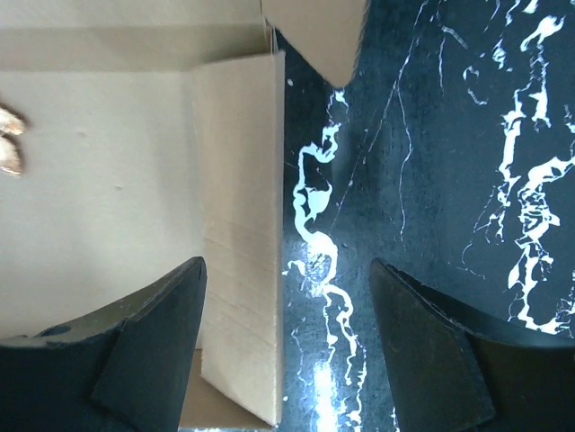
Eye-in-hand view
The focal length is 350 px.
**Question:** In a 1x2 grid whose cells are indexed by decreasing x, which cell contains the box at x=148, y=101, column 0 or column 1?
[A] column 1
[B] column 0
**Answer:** [A] column 1

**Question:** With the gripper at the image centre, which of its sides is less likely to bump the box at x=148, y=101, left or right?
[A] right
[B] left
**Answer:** [A] right

